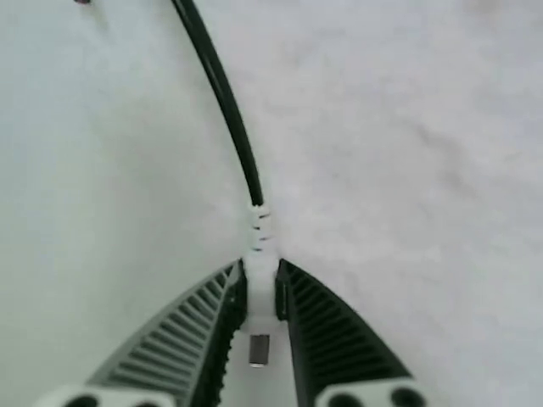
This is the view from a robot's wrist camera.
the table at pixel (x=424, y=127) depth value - 109 millimetres.
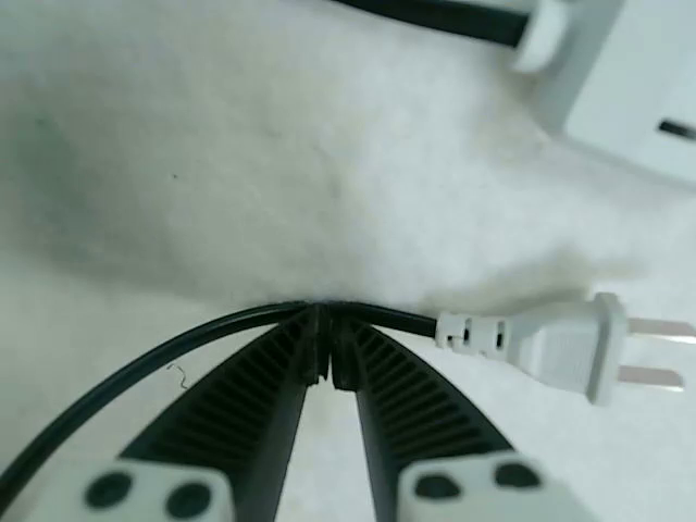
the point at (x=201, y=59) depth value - 113 millimetres.
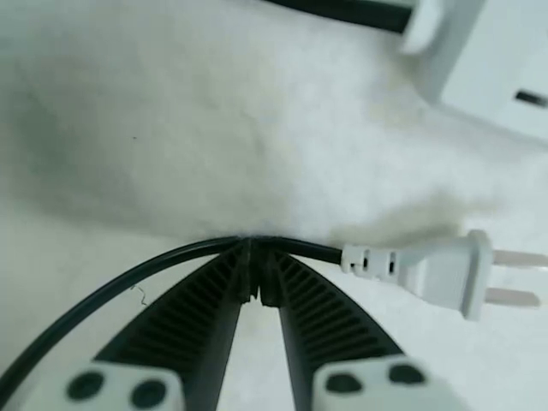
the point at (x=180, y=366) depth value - 84 millimetres.
